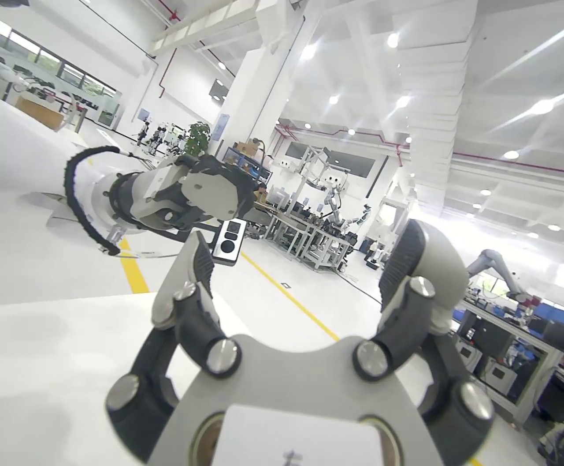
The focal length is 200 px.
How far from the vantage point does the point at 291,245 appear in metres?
4.068

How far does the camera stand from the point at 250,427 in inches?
1.71

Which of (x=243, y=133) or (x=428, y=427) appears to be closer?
(x=428, y=427)

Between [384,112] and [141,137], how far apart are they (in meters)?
7.454

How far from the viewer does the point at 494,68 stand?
11.686 feet

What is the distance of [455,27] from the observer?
315.4cm

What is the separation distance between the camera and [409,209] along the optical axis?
682.7cm

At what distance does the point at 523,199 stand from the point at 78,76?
12.253m

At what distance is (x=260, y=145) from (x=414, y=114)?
3.783 meters

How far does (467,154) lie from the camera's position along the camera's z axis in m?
5.301

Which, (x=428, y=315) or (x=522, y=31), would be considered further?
(x=522, y=31)

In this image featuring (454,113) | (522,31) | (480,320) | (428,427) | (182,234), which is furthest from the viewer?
(454,113)

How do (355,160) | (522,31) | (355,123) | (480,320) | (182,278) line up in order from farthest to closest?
1. (355,160)
2. (355,123)
3. (522,31)
4. (480,320)
5. (182,278)

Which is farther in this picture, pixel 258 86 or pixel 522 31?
pixel 258 86

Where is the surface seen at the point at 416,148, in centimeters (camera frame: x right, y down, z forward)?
(325.6, -192.1, 542.4)

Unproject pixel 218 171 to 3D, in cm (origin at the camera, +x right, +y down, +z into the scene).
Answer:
(-6.5, -3.7, 15.8)

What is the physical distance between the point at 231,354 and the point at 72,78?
8.411 meters

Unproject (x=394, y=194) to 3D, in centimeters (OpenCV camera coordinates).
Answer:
(337.6, -81.5, 691.9)

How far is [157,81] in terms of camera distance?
628.3 centimetres

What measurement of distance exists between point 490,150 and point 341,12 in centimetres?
475.0

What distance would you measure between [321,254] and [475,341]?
2459 mm

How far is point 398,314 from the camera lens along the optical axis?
2.57 inches

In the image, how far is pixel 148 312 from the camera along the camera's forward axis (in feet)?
1.442
